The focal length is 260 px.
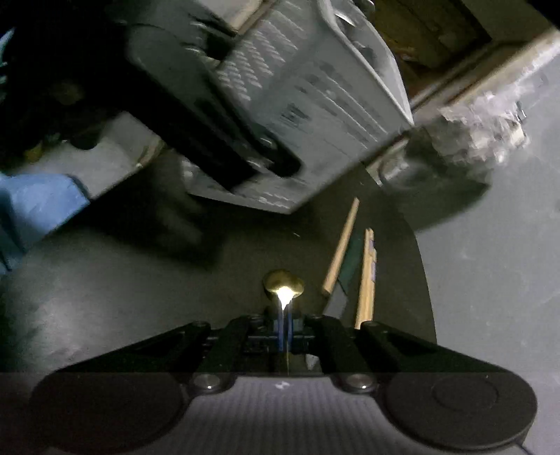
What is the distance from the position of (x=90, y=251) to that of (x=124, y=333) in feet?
0.14

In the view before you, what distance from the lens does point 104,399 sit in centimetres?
3.9

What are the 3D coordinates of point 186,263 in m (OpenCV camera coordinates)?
(-0.055, 0.010, 0.137)

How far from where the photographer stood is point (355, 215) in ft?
1.20

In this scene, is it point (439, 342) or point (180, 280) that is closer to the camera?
point (180, 280)

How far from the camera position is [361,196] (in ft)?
1.43

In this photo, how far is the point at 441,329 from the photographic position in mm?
402

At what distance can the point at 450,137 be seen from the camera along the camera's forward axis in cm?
44.5

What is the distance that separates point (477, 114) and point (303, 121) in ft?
1.82

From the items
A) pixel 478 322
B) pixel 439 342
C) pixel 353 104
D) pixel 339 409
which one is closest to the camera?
pixel 339 409

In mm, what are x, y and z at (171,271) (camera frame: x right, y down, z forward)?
(-60, 14, 128)

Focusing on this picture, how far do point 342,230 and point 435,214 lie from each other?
0.48 m

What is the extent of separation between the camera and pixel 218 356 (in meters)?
0.07

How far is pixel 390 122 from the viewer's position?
15.8 centimetres

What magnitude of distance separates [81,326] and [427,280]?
23.38 inches

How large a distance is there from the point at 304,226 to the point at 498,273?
40.8cm

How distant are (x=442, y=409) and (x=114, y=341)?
0.388 feet

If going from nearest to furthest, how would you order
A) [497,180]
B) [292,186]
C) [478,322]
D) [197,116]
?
[197,116]
[292,186]
[478,322]
[497,180]

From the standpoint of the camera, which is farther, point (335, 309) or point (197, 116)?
point (335, 309)

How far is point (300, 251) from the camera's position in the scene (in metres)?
0.22

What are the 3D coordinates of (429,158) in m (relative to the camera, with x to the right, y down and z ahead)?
(0.331, -0.199, 0.505)

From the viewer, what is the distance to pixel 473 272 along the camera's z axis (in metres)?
0.42

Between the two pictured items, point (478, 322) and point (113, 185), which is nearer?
point (113, 185)
